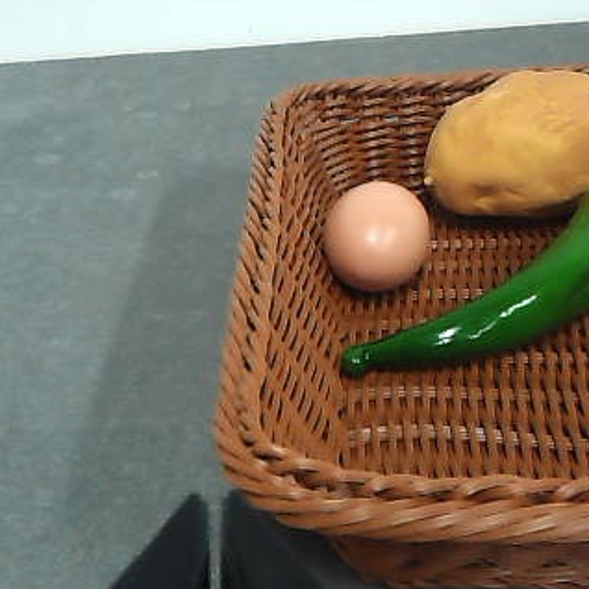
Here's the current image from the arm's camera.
The nearer to the camera, of the pale pinkish fruit @ (378, 234) and the wicker basket, is the wicker basket.
The actual distance between the wicker basket @ (499, 510) and the orange-yellow rounded fruit @ (530, 143) is close to 211 mm.
The pale pinkish fruit @ (378, 234) measures 44 mm across.
Looking through the camera, the green chilli pepper is about 305 mm away.
